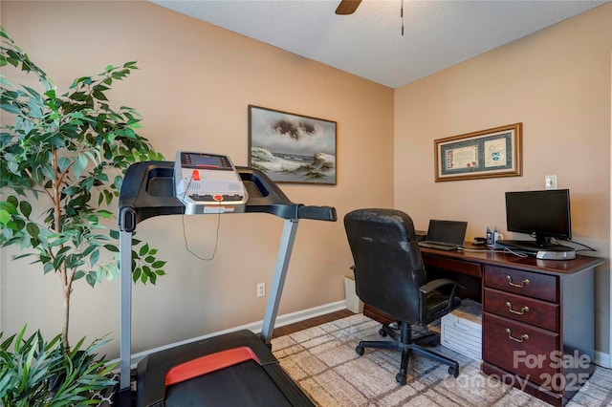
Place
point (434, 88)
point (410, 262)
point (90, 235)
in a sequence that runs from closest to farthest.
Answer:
1. point (90, 235)
2. point (410, 262)
3. point (434, 88)

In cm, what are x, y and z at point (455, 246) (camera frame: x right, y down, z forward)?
(121, 34, 231)

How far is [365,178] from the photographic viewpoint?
3.19 metres

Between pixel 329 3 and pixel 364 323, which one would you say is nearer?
pixel 329 3

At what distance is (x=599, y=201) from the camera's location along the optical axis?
6.52ft

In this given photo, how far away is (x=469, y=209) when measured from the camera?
2744 millimetres

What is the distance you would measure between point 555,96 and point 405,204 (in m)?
1.60

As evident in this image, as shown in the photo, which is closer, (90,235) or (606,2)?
(90,235)

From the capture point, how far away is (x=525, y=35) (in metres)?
2.34

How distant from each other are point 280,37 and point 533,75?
2.08m

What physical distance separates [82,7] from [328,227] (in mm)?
2470

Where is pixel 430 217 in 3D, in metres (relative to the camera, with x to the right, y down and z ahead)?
(1.34, 0.15, 3.08)

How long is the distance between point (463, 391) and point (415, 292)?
65 centimetres

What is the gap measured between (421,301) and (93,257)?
1730 millimetres

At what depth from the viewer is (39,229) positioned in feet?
4.18

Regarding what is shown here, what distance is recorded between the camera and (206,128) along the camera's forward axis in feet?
7.29

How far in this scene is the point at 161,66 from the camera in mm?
2053

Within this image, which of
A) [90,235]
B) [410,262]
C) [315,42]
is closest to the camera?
[90,235]

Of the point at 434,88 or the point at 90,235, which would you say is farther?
the point at 434,88

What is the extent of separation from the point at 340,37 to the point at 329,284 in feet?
7.45

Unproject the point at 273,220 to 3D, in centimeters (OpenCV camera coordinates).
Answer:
(-29, 15, 254)

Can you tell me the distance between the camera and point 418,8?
78.7 inches

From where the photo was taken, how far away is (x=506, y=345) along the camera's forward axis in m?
1.79
